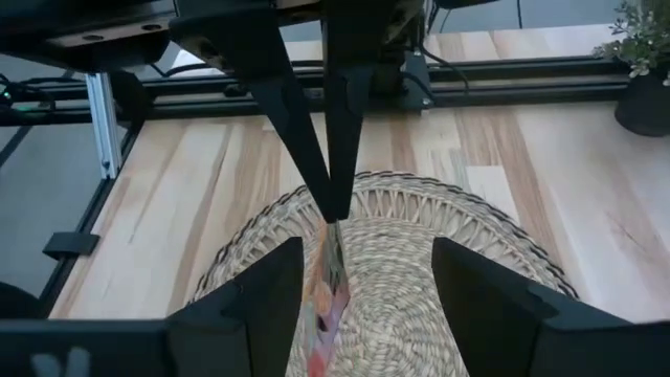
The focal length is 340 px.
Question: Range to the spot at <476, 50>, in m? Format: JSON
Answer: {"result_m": 0.529}

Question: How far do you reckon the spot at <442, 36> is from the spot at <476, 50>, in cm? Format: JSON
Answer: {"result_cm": 6.9}

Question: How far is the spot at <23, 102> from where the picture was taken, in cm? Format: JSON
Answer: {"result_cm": 53.4}

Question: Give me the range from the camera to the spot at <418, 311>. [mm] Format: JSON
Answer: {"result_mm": 315}

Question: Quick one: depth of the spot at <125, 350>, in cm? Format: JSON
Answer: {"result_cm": 3.7}

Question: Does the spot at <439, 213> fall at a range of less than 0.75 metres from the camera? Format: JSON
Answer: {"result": true}

